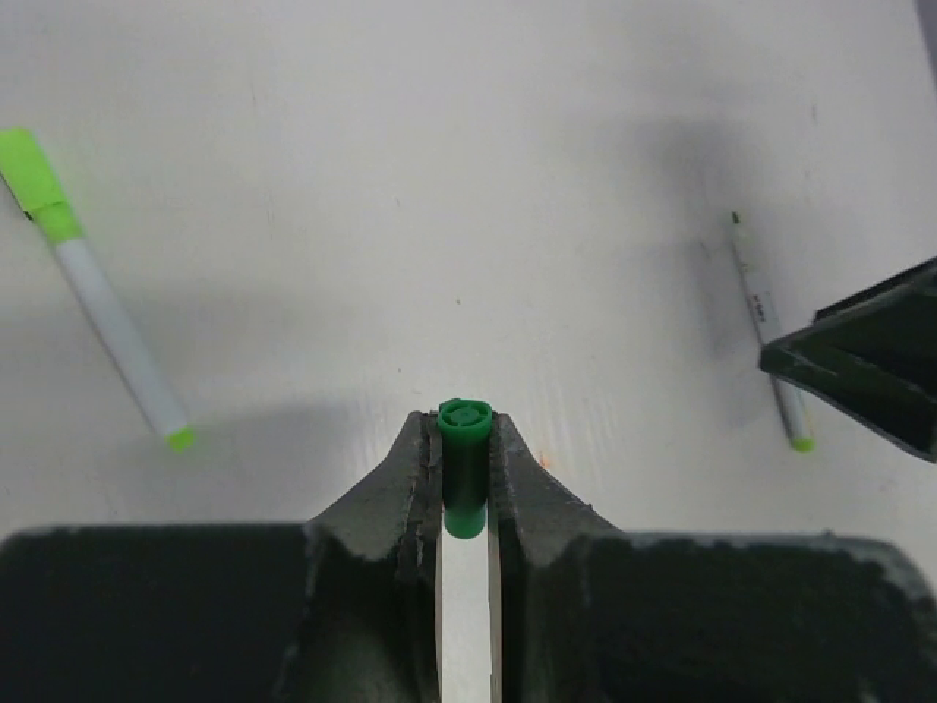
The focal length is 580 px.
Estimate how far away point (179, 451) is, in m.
0.185
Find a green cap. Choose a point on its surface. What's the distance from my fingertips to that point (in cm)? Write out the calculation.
Where the fingertips would meet: pixel (469, 427), depth ≈ 14.9 cm
Green cap: pixel (464, 476), depth ≈ 13.0 cm
Forward = object depth − fingertip depth = 13.0 − 14.9 = -1.9 cm
Right of the fingertips ≈ -0.1 cm
Down from the fingertips ≈ 0.9 cm
Straight-line distance = √(forward² + right² + down²) = √((-1.9)² + (-0.1)² + 0.9²) = 2.1 cm
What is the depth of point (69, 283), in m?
0.179
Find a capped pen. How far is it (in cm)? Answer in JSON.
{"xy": [110, 315], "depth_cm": 18.1}
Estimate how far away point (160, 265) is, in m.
0.191
